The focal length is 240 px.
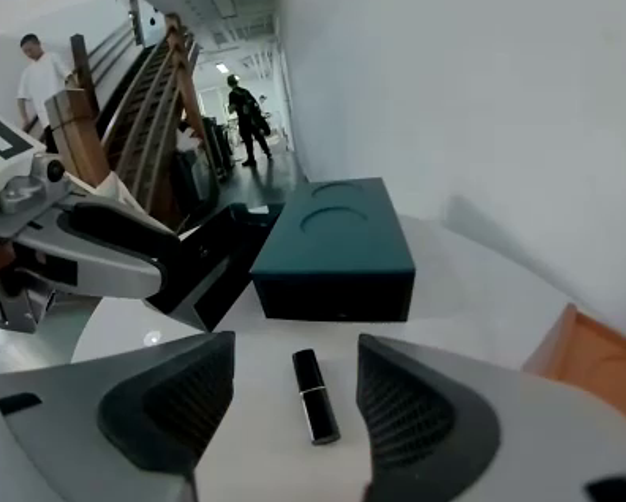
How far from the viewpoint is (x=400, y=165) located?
588mm

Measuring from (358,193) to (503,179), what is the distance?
0.710 ft

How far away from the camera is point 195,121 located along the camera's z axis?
8.118 ft

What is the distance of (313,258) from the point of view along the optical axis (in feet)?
0.751

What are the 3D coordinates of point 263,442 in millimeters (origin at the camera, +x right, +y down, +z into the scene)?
(-35, 146, 157)

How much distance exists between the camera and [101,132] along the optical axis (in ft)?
7.260

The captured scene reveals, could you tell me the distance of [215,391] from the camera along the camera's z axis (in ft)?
0.273

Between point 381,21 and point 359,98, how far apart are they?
308 mm

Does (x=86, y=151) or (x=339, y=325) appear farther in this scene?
(x=86, y=151)

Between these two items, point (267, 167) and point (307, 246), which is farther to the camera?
point (267, 167)

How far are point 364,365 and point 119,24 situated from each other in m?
5.900

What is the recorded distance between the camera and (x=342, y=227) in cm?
27.1

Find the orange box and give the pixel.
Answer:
[625, 384]

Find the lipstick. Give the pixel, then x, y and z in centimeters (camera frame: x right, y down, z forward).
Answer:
(313, 399), at (0.2, 11.0, 16.6)

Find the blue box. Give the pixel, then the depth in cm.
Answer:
[331,238], 25.5 cm

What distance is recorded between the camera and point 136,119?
1.318 m

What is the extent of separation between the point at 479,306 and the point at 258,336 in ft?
0.773

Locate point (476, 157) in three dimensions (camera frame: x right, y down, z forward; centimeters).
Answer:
(26.5, -14.2, 32.9)

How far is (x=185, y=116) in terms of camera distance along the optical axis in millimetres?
2438
